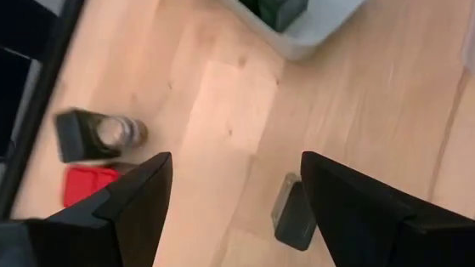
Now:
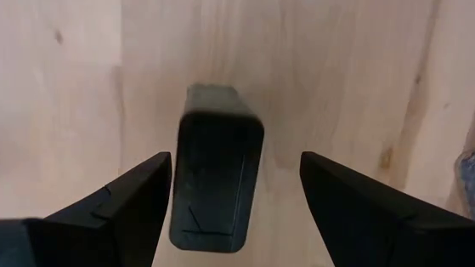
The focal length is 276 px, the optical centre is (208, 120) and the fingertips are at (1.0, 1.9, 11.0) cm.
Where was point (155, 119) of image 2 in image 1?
[264, 185]
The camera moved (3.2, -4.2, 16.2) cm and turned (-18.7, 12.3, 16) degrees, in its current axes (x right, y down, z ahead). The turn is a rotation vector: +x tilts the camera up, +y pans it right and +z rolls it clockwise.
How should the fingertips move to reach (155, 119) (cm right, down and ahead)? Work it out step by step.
Same point in image 1: (264, 185)
Lens distortion: small
Corrected for the turn = (264, 185) rotated by (18.7, -12.3, -16) degrees = (207, 85)
Parallax in x = 207 - 155 = 52 px
Pixels from centre = 207 - 208 = -1 px
Depth = (focal length * move right - pixels from centre * move ahead) / parallax = (276 * 3.2 - (-1) * 16.2) / 52 = (883.2 - (-16.2)) / 52 = 899.4 / 52 = 17.3 cm
Right of the camera = (x - centre x) * depth / focal length = (155 - 208) * 17.3 / 276 = -3.3 cm
Down from the camera = (y - centre y) * depth / focal length = (119 - 120) * 17.3 / 276 = -0.1 cm
Offset = (right, down, depth) - fingertips = (-3.3, -0.1, 17.3) - (1.0, 1.9, 11.0) = (-4.3, -2.0, 6.3) cm
Between the fingers? no
